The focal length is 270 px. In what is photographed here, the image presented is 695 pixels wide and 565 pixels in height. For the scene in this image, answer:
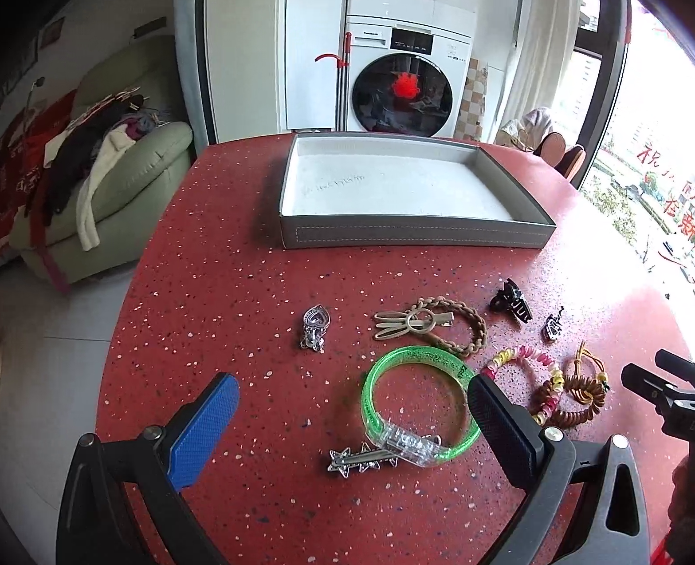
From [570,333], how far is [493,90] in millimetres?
1621

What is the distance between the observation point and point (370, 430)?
124 mm

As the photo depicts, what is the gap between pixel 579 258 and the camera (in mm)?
262

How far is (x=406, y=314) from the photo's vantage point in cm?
18.6

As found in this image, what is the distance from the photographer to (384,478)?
0.401 feet

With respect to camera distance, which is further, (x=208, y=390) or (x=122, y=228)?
(x=122, y=228)

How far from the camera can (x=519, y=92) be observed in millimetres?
885

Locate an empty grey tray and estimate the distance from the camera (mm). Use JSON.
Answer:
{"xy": [416, 237], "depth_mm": 236}

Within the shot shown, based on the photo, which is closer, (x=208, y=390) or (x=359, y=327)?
(x=208, y=390)

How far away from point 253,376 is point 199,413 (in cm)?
8.9

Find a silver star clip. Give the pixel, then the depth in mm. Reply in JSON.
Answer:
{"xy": [362, 458], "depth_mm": 124}

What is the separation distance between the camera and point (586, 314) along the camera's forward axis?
7.97 inches

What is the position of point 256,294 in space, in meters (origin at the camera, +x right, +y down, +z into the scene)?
(-0.070, 0.009, 0.204)

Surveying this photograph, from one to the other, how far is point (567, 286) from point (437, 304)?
17.6cm

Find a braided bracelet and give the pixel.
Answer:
(478,329)

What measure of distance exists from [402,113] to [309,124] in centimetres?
45.7

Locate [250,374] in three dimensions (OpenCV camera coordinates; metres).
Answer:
(-0.063, 0.059, 0.162)

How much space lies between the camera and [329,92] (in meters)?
1.074

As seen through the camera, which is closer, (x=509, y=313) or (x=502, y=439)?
(x=502, y=439)

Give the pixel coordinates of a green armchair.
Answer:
(127, 187)

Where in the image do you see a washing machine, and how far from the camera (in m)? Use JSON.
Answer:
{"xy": [402, 90], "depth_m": 1.040}

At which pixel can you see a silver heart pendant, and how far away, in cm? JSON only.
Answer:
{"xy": [314, 325], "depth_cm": 18.0}

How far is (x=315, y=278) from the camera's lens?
21.6 cm
